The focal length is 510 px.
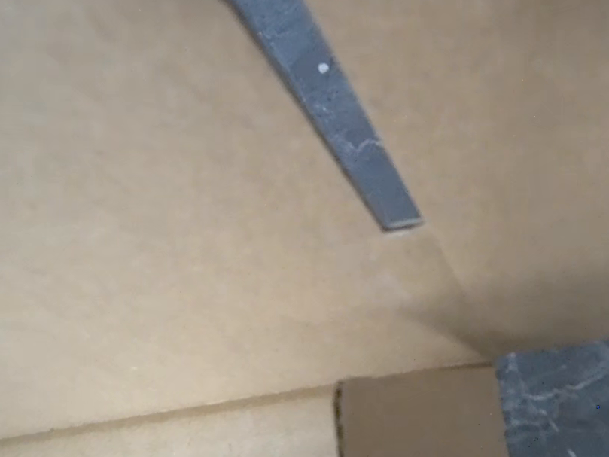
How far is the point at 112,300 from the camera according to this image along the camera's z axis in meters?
0.081

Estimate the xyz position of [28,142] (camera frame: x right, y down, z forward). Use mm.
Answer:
(-25, -7, 56)

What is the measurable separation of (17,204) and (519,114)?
5.4 cm

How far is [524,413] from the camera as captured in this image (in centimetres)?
10.2

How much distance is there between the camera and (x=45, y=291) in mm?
80

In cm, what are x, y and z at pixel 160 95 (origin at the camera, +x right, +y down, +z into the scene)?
(-1.2, -1.1, 5.0)

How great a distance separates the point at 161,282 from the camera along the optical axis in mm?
77

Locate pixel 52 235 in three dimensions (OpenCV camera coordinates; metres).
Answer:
(-0.028, 0.001, 0.069)

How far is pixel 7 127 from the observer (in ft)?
0.181

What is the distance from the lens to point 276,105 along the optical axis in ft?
0.163

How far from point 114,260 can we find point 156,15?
0.036m

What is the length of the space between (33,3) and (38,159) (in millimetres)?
17

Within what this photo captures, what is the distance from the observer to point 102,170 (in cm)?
5.8

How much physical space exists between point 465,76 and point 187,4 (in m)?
0.023

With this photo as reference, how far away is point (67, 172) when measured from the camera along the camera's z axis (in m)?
0.059

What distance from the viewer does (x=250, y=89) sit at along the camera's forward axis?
0.049m
